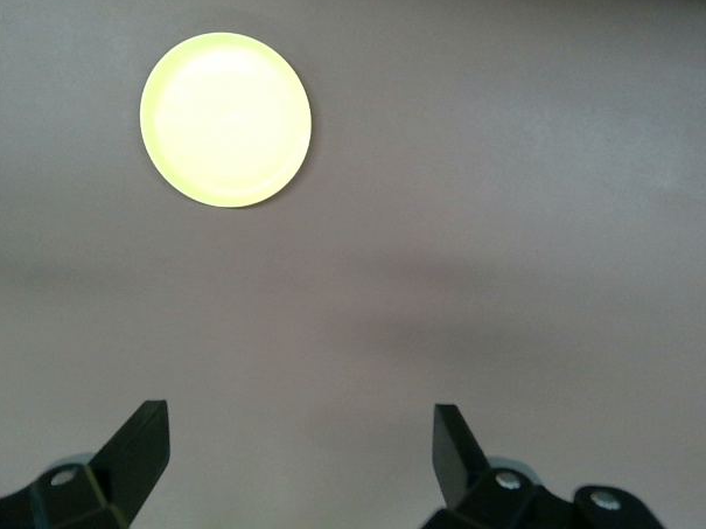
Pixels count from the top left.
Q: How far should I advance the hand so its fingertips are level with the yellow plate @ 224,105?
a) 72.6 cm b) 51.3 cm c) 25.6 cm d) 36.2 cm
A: d
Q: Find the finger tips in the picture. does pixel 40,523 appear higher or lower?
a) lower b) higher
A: a
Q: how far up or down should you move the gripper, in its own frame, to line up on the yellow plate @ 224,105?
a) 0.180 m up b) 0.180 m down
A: a
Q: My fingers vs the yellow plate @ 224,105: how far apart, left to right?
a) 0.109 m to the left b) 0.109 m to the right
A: a
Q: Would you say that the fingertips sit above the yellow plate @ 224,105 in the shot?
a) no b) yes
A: a
